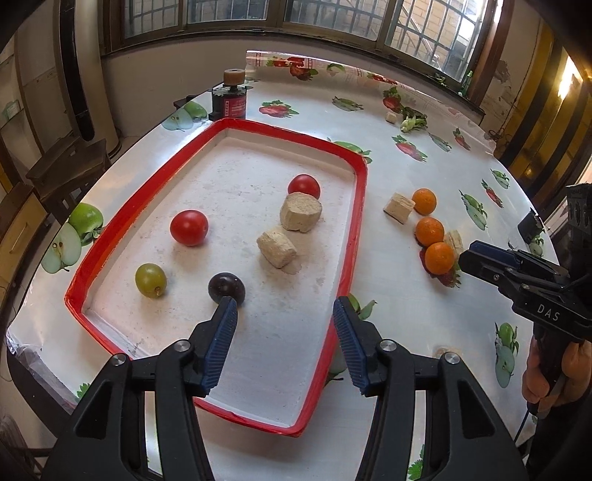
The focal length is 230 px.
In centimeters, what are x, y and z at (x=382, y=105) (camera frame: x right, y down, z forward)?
(27.0, -37.8, 50.2)

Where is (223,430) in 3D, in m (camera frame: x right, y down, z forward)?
(-0.042, 0.129, 0.114)

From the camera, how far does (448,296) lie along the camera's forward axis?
0.656 feet

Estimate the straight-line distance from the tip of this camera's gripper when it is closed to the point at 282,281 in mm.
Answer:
57

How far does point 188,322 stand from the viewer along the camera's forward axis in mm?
156

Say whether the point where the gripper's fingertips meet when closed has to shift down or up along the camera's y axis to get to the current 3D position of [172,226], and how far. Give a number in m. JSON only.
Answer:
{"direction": "up", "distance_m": 0.048}

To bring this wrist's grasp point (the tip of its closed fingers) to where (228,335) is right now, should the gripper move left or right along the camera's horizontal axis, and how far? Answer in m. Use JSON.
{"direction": "left", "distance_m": 0.026}

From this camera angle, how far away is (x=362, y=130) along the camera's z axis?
38.1cm

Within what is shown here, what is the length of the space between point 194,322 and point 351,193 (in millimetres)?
218

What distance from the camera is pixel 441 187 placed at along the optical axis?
0.32m

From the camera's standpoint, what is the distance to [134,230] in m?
0.19

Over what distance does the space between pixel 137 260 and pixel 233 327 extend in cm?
13.0

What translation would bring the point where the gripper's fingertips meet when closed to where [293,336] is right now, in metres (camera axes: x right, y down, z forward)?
(0.007, 0.036, 0.032)

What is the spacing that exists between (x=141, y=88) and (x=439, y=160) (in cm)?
189.4

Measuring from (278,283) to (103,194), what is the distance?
22.3 centimetres

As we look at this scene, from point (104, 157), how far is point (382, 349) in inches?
44.37

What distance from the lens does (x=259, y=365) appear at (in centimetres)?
14.7

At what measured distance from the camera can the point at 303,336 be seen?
163 mm

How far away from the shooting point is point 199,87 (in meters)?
1.20

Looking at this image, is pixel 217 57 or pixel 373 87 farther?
pixel 217 57

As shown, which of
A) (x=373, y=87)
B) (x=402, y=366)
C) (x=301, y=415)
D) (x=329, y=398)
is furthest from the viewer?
(x=373, y=87)

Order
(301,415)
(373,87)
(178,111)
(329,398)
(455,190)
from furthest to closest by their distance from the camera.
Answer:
(373,87)
(455,190)
(178,111)
(329,398)
(301,415)

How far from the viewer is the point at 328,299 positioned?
0.18m

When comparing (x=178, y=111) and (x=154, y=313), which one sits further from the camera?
(x=178, y=111)

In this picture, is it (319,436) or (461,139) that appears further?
(461,139)

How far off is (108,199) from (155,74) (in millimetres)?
1618

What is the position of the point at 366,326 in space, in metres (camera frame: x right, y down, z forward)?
(0.035, 0.036, 0.089)
